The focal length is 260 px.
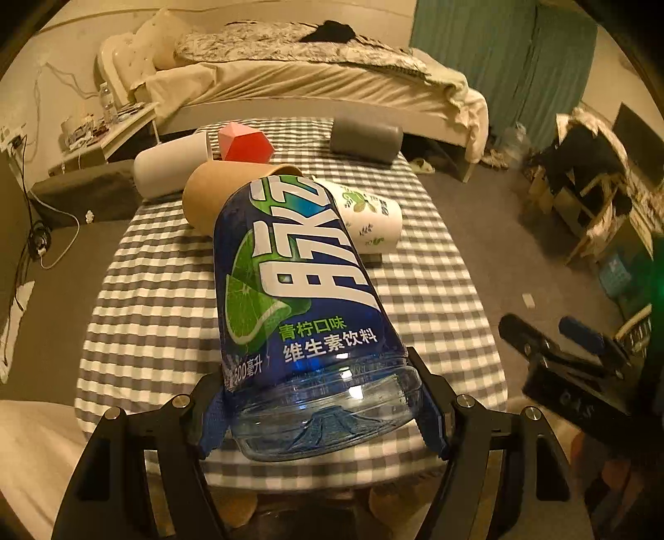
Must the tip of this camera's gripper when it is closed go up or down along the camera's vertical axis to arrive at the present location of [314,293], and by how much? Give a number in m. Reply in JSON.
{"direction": "up", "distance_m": 0.032}

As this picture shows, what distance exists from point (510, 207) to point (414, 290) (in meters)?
1.696

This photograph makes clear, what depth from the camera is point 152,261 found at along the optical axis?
0.710ft

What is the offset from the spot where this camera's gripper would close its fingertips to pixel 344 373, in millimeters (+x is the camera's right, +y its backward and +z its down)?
(6, 65, -11)

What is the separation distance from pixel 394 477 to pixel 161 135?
1.541 metres

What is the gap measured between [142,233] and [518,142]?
269.6 cm

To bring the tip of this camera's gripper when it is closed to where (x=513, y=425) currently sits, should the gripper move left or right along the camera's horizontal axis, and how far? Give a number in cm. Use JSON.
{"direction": "right", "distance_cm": 6.2}

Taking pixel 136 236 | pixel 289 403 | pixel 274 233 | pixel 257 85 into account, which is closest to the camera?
pixel 289 403

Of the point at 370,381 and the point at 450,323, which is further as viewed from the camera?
the point at 450,323

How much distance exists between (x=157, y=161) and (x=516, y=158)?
105.89 inches

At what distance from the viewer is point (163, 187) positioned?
0.253 meters

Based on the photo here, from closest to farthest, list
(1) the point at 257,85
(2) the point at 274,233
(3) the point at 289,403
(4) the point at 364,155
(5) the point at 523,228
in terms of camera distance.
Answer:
(3) the point at 289,403
(2) the point at 274,233
(4) the point at 364,155
(1) the point at 257,85
(5) the point at 523,228

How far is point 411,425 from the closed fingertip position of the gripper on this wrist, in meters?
0.097

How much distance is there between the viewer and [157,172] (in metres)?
0.235

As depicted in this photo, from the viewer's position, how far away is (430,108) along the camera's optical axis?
1.006 metres

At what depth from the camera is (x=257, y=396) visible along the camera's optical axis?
0.065m

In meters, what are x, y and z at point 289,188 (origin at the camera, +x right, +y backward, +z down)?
(-0.015, -0.105, -0.042)

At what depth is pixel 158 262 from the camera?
217 millimetres

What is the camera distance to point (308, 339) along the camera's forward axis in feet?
0.227

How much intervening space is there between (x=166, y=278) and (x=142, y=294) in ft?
0.096

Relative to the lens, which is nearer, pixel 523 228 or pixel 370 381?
pixel 370 381

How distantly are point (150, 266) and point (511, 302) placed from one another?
1190 mm

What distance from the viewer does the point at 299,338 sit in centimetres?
6.9

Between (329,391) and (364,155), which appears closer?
(329,391)

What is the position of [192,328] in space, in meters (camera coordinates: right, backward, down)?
(-0.104, -0.184, 0.035)

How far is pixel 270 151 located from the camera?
0.976 feet

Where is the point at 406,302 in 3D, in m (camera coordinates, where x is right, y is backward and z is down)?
(0.075, -0.217, 0.016)
